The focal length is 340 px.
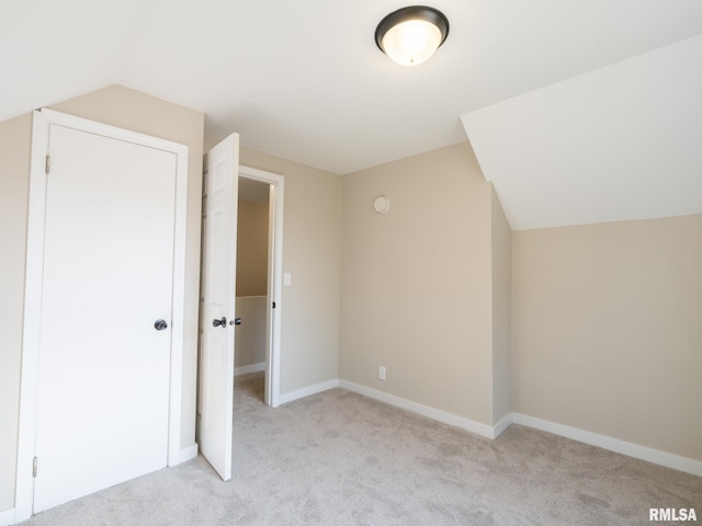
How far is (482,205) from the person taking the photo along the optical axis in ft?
8.93

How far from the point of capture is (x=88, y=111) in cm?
191

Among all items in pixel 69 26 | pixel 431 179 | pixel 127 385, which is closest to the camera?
pixel 69 26

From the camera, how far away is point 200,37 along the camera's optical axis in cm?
163

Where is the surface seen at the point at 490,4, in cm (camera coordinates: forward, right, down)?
(141, 58, -108)

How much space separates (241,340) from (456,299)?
2.83 meters

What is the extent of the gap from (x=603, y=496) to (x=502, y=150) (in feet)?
7.32

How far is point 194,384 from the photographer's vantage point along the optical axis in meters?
2.29

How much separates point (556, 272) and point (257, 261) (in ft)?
14.3

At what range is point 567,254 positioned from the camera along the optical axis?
270 centimetres

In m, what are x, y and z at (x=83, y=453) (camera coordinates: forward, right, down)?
(1.89, -1.49, 1.06)

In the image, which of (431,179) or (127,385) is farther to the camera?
(431,179)

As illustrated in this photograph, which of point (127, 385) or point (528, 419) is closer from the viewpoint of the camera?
point (127, 385)

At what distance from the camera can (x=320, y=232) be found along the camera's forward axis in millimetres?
3660

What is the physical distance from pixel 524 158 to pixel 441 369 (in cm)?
182

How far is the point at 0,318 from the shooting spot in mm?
1651

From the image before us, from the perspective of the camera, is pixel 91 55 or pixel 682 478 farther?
pixel 682 478

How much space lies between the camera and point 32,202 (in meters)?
1.73

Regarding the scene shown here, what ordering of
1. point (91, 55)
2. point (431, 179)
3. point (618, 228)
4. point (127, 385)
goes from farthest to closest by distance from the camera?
point (431, 179) → point (618, 228) → point (127, 385) → point (91, 55)

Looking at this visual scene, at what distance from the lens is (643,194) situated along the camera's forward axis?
7.43 feet

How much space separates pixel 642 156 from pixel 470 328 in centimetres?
160

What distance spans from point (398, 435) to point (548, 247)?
1.95 meters

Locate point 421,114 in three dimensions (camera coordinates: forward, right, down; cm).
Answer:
(238, 50, -105)
